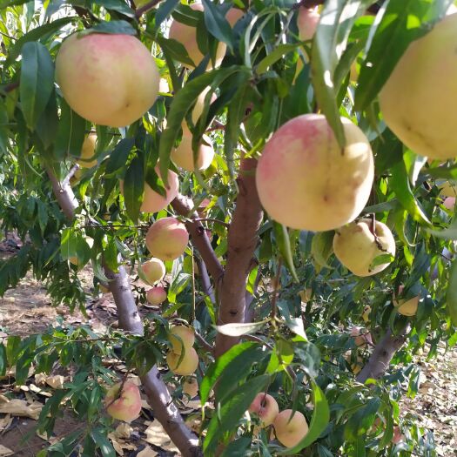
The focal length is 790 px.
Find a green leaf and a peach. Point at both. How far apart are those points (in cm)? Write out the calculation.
Green leaf: at (35, 81), depth ≈ 60.3 cm
Peach: at (314, 174), depth ≈ 51.8 cm
Difference across the image ≈ 21.8 cm
Depth difference = 60.3 − 51.8 = 8.5 cm
Total distance = √(difference across the image² + depth difference²) = √(21.8² + 8.5²) = 23.4 cm
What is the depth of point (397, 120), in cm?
49.8
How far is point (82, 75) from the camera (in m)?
0.603
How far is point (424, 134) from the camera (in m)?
0.493
